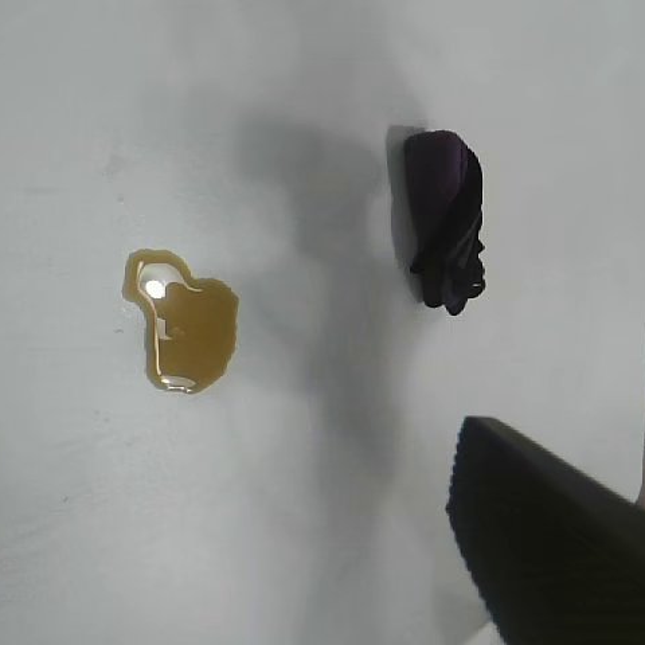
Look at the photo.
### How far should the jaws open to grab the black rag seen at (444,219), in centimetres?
About 3.8 cm.

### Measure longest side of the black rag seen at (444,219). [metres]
About 0.106 m.

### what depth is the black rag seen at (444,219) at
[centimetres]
About 40.1 cm.

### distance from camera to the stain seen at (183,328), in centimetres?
About 33.3 cm.

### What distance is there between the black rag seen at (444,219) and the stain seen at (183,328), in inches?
About 6.8 in.

